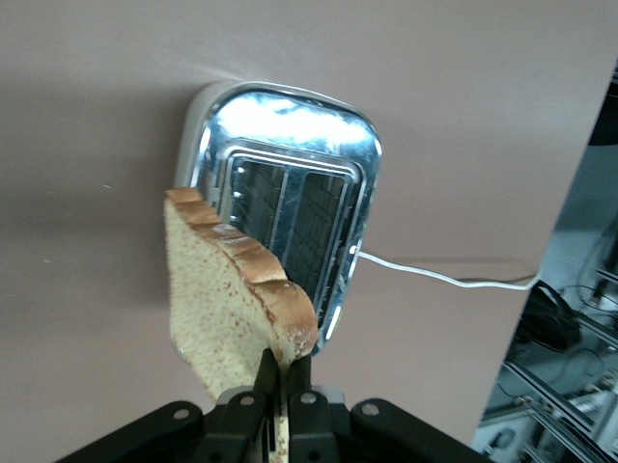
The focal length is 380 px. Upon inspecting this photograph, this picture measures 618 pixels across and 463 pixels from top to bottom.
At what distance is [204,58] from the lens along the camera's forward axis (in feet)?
1.310

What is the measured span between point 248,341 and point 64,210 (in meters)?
0.345

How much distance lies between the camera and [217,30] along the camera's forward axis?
0.393m

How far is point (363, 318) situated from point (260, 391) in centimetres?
50.4

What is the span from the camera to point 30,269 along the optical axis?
41.4cm

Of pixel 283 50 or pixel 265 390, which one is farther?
pixel 283 50

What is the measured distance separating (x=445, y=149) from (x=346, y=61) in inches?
7.92

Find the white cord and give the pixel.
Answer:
(435, 275)

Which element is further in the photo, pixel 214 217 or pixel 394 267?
pixel 394 267

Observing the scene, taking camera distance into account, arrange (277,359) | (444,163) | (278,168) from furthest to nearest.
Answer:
(444,163), (278,168), (277,359)

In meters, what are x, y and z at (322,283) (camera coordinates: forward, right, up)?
(0.348, 0.010, -0.047)

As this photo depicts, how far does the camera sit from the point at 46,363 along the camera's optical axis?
45.7 cm

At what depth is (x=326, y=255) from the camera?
341mm

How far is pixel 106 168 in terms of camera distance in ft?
1.327

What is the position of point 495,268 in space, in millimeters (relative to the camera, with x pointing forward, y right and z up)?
(675, 335, -65)

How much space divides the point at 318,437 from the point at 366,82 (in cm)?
45.5

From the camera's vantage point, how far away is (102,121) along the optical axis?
38.8 cm

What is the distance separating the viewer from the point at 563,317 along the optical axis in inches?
54.11
